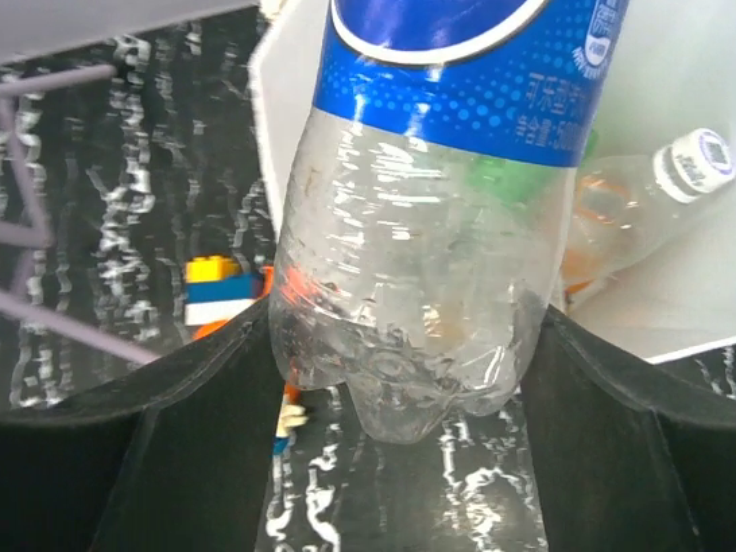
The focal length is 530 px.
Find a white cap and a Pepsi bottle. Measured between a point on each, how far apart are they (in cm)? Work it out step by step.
White cap: pixel (694, 167), depth ≈ 24.9 cm
Pepsi bottle: pixel (476, 16), depth ≈ 8.8 cm
Difference across the image ≈ 12.5 cm
Depth difference = 24.9 − 8.8 = 16.1 cm
Straight-line distance = √(difference across the image² + depth difference²) = √(12.5² + 16.1²) = 20.4 cm
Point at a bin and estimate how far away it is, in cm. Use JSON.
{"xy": [729, 41], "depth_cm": 23.5}
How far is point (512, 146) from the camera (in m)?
0.096
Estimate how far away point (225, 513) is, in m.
0.093
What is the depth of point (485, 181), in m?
0.098
